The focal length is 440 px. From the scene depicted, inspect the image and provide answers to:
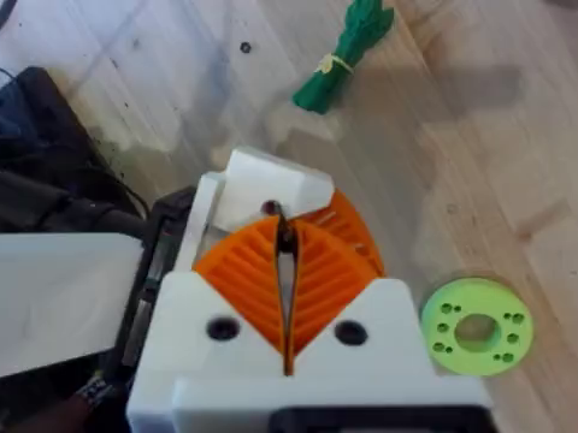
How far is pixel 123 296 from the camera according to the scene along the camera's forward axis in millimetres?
208

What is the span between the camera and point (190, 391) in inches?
3.66

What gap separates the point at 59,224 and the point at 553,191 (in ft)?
1.178

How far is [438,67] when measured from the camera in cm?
35.0

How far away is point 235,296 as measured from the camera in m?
0.130

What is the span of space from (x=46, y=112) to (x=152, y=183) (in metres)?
0.114

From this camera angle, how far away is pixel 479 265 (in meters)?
0.387

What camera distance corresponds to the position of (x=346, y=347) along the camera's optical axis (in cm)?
11.1

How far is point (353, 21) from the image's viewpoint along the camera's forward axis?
1.068ft

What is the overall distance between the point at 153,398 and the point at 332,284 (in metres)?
0.060

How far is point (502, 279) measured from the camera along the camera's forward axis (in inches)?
15.23

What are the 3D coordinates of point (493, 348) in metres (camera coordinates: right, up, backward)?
(0.174, -0.113, -0.384)

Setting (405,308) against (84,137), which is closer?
(405,308)

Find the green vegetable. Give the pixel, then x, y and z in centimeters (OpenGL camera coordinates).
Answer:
(347, 54), at (4.4, 12.3, -33.5)

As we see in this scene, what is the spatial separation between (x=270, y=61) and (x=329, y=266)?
0.884 ft

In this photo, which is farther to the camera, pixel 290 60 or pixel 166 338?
pixel 290 60

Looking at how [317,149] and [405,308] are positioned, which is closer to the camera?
[405,308]

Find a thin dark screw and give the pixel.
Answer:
[283,231]

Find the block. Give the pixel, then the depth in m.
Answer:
[269, 190], 0.213 m

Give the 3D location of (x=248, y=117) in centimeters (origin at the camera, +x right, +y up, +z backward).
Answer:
(-3.5, 8.7, -38.3)
